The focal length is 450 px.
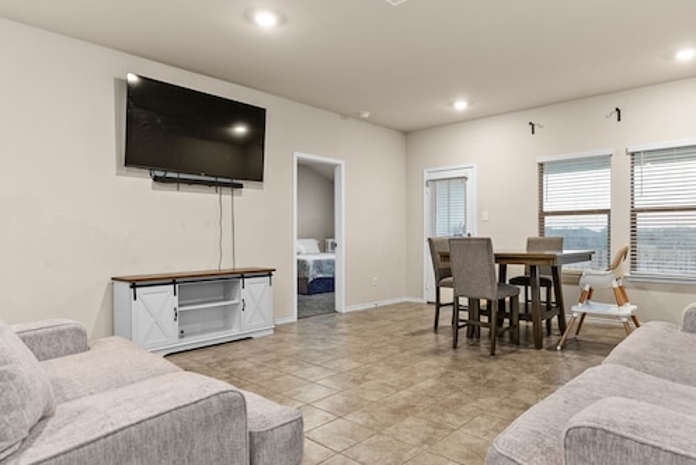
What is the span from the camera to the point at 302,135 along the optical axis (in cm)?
550

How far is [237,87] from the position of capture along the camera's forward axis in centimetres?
490

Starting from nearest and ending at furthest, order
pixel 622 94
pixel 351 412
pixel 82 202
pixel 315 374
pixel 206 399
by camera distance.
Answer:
pixel 206 399 < pixel 351 412 < pixel 315 374 < pixel 82 202 < pixel 622 94

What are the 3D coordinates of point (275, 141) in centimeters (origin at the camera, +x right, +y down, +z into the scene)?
(-80, -102, 522)

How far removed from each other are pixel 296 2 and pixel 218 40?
0.96 m

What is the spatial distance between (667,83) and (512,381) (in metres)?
3.69

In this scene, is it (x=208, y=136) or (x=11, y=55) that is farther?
(x=208, y=136)

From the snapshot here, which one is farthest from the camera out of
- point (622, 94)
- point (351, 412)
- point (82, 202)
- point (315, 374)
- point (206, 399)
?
point (622, 94)

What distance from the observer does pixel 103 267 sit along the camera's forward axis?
12.9 feet

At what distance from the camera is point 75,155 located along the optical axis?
3.83 metres

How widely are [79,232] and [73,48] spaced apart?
4.82 feet

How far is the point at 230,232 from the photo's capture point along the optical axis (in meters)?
4.79

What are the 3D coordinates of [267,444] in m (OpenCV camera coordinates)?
(-0.22, 0.58, 1.23)

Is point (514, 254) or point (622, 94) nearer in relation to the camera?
point (514, 254)

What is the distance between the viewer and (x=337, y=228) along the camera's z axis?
6.01m

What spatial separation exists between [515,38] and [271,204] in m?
2.96

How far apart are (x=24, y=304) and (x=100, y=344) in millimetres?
1859

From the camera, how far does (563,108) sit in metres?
5.26

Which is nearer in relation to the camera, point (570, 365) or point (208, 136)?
point (570, 365)

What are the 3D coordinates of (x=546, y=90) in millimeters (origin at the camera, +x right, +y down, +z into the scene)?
(2167, -1539, 4841)

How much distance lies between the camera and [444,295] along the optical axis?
637cm

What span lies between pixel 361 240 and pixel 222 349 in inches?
104

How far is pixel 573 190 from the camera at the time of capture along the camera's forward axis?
517cm
